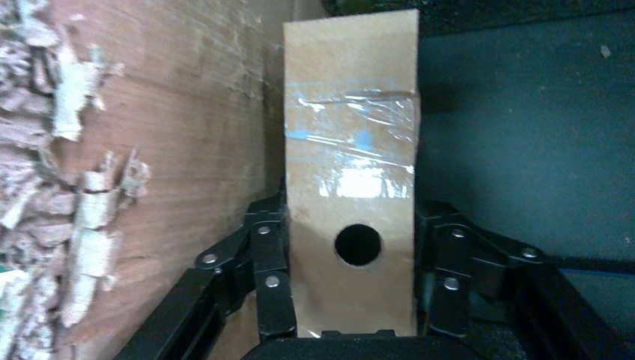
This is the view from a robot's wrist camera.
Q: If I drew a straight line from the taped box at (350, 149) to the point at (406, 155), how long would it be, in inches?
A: approx 0.9 in
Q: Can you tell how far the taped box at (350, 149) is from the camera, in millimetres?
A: Its depth is about 134 mm.
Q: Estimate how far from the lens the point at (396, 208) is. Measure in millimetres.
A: Around 133 mm.
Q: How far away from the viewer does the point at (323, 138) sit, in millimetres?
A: Around 136 mm.
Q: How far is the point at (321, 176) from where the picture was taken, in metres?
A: Roughly 0.137 m.
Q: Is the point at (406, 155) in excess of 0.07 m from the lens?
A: yes
